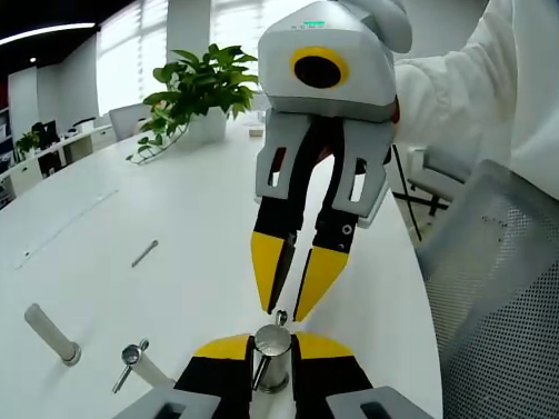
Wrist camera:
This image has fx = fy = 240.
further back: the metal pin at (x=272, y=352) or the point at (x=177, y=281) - the point at (x=177, y=281)
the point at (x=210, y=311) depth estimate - 192 millimetres
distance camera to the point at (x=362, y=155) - 129 millimetres
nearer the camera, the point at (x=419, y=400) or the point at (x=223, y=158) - the point at (x=419, y=400)
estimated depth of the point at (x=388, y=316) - 191 millimetres
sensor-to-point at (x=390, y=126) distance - 126 millimetres
